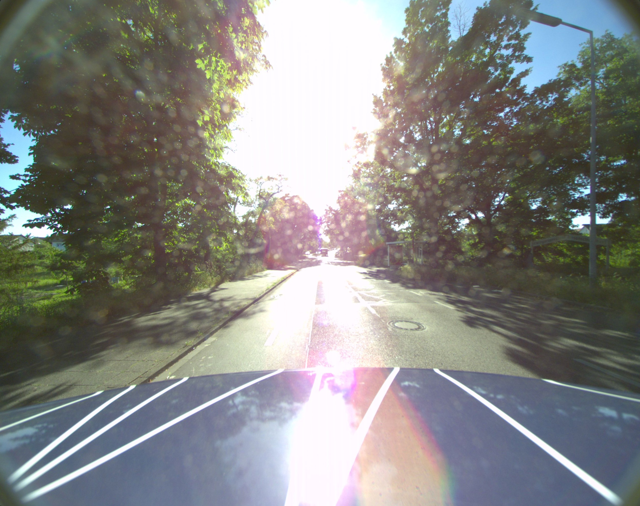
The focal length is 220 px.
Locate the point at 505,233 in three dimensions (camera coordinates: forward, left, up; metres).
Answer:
(20.73, -16.99, 2.07)

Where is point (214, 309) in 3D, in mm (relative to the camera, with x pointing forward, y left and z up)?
(6694, 3166, -1600)

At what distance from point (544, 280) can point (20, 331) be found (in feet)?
49.8

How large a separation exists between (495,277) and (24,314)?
48.7ft

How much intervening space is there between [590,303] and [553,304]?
0.78 meters

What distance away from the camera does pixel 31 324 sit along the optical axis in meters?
4.46

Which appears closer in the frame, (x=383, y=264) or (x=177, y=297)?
(x=177, y=297)

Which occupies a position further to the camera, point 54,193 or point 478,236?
point 478,236

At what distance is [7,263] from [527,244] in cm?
3272

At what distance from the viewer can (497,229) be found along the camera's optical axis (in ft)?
77.2

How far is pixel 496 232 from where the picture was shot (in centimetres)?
2116

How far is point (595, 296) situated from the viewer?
6074 millimetres

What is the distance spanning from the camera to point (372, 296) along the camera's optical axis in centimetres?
850

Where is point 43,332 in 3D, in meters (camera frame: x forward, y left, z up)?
(4.16, 5.14, -1.42)

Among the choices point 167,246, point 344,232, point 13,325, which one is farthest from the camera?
point 344,232

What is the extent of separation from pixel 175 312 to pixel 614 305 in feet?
36.5

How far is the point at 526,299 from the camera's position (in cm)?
749

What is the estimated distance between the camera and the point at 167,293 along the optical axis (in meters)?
7.66

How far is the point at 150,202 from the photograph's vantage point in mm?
7320

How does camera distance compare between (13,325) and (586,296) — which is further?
(586,296)

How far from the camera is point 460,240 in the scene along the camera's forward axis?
31045 millimetres

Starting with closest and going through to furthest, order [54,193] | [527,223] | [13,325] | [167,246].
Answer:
[13,325] → [54,193] → [167,246] → [527,223]

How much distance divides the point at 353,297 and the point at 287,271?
12.4 metres
